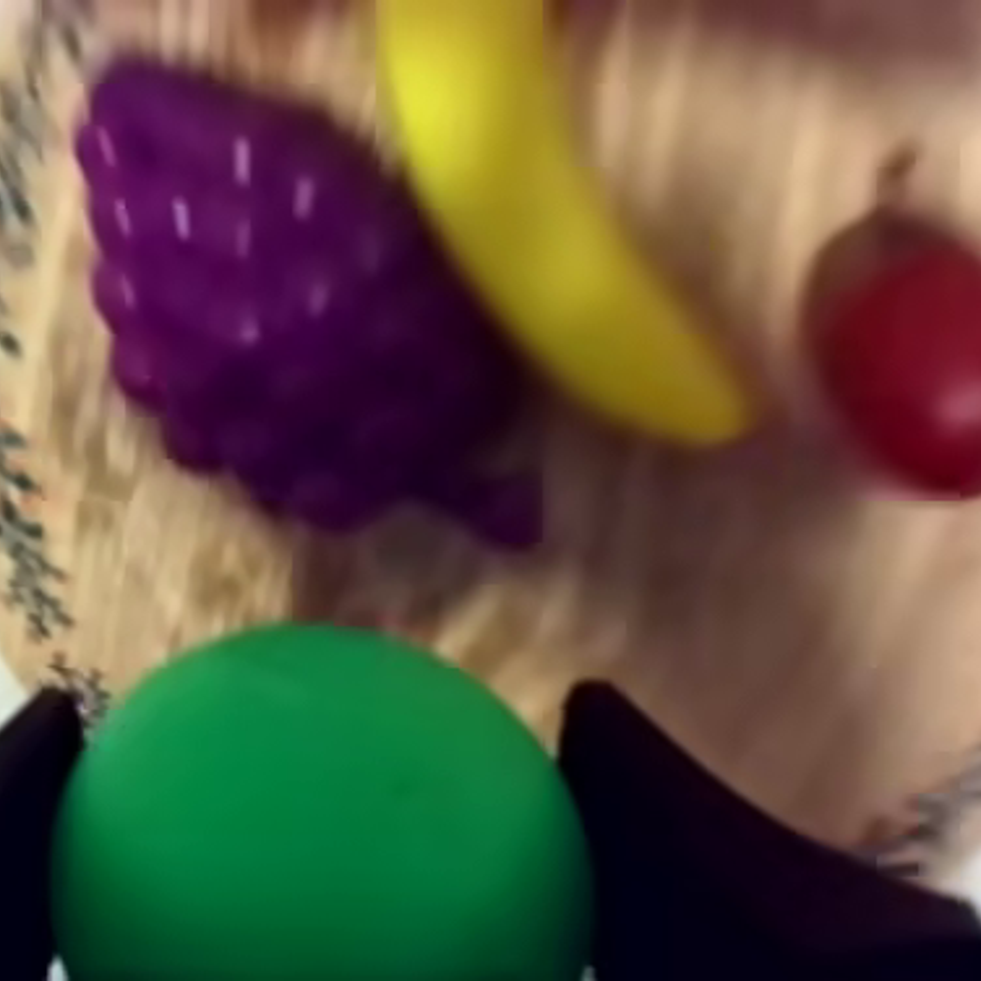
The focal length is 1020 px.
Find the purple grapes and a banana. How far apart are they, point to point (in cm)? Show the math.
Purple grapes: at (280, 314), depth ≈ 18.0 cm
Banana: at (538, 207), depth ≈ 17.1 cm
Gap in the image plane ≈ 4.9 cm
Depth gap = 18.0 − 17.1 = 0.9 cm
Total distance = √(gap in the image plane² + depth gap²) = √(4.9² + 0.9²) = 5.0 cm
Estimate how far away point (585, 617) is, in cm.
23.2
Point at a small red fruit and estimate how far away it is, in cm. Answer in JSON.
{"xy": [932, 353], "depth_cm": 15.3}
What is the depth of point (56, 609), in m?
0.268
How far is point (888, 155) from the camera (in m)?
0.176
